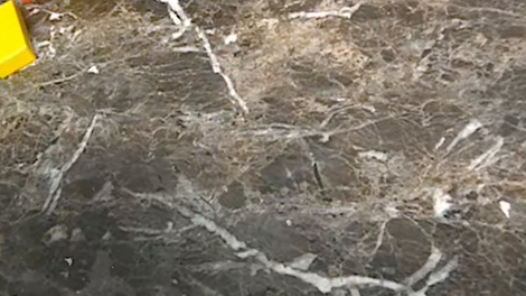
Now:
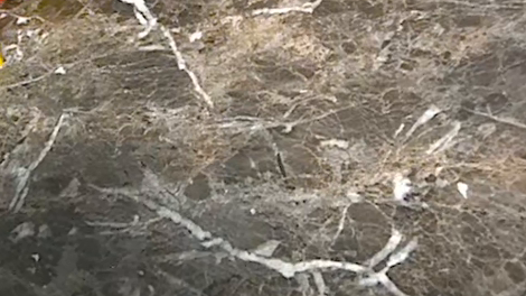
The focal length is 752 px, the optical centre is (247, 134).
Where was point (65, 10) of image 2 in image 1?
[98, 7]
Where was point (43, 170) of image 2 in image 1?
[76, 172]
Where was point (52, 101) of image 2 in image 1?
[84, 101]
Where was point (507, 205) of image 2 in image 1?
out of view
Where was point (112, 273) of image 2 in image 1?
[146, 280]
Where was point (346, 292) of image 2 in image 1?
out of view
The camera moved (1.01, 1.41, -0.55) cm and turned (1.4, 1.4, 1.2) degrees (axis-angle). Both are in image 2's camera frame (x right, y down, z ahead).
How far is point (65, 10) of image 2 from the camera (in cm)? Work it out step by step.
In image 1: (98, 7)
Lens distortion: small, but non-square pixels can throw off triangulation
Estimated depth ≈ 54.1 cm
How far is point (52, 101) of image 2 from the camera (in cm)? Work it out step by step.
In image 1: (84, 101)
Lens distortion: small
Without the rotation = (84, 101) rotated by (-1.4, -1.4, -1.2) degrees = (64, 123)
Parallax in y = 123 − 101 = 22 px
Pixels from centre = 123 − 134 = -11 px
Depth = (focal length × move down − pixels from centre × move ahead) / parallax = (752 × 1.41 − (-11) × (-0.55)) / 22 = (1060.32 − 6.05) / 22 = 1054.27 / 22 = 47.9 cm
